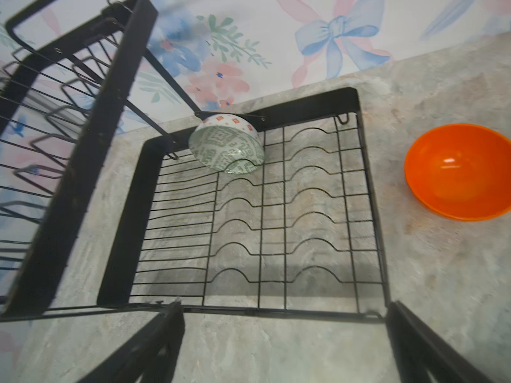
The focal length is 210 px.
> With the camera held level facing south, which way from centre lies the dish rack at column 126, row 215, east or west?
east
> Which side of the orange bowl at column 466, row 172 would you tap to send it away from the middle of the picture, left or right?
left
